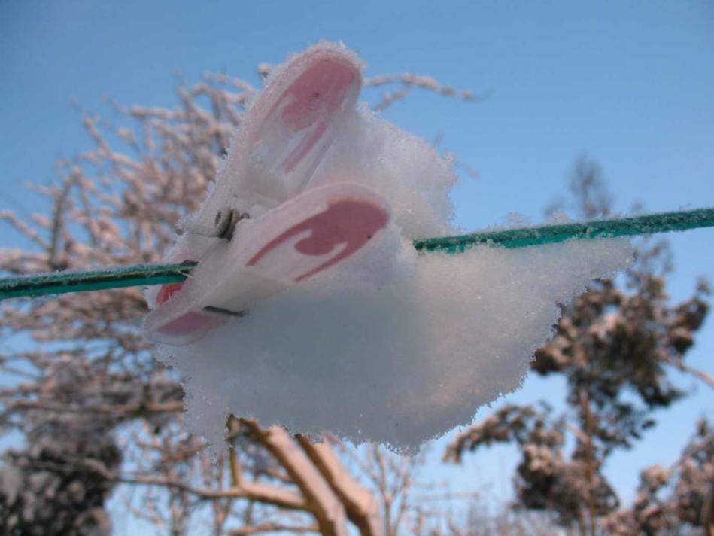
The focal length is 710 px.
Query: From the camera, how far is the pink clothespin at (x=272, y=203), in inches?
Result: Around 6.3 inches.
Query: The snow at (x=387, y=315) to the pink clothespin at (x=272, y=203), how far, in inches?
Result: Around 1.4 inches.
Query: is the snow at (x=387, y=315) further away than 10 inches from cam
Write 1 for yes and 0 for no.
Result: 0
